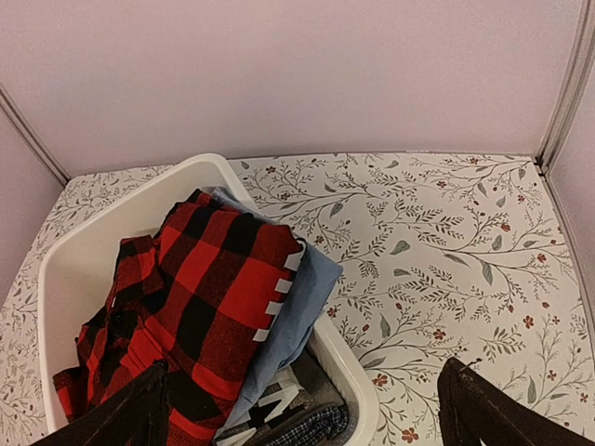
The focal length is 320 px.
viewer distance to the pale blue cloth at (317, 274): 21.9 centimetres.
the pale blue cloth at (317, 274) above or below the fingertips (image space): Above.
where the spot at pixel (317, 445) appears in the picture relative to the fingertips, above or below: Below.
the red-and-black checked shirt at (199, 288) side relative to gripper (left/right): Left.
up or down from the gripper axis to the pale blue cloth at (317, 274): Down.
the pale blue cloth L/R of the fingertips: Right.
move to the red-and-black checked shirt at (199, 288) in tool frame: 7.1 centimetres left, then 4.6 centimetres down, then 11.0 centimetres forward.
